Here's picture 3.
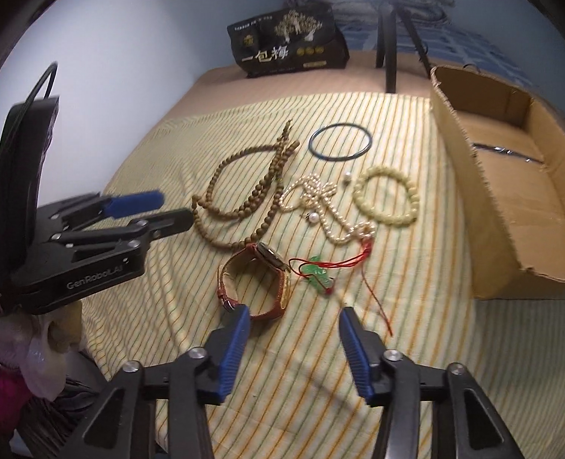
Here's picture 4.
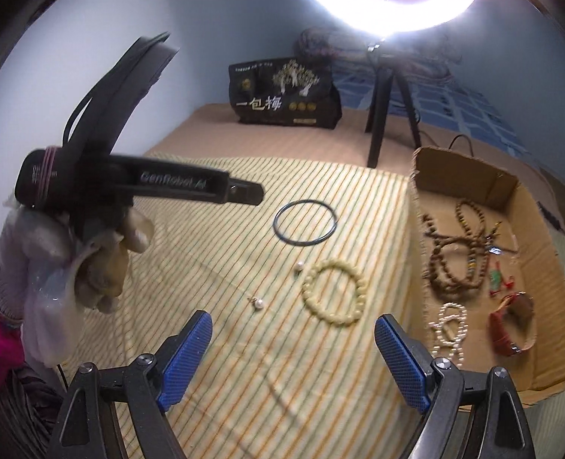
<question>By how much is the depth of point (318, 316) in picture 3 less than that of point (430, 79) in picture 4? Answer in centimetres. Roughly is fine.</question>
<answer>55 centimeters.</answer>
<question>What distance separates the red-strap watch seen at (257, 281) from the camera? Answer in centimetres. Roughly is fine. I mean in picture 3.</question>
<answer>18 centimeters.</answer>
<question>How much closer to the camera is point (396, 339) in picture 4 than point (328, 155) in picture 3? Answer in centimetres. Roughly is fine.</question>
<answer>14 centimeters.</answer>
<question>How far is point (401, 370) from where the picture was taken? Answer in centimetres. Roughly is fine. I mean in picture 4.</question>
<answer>7 centimeters.</answer>
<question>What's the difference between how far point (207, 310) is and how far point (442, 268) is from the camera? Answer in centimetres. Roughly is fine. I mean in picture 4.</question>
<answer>3 centimeters.</answer>
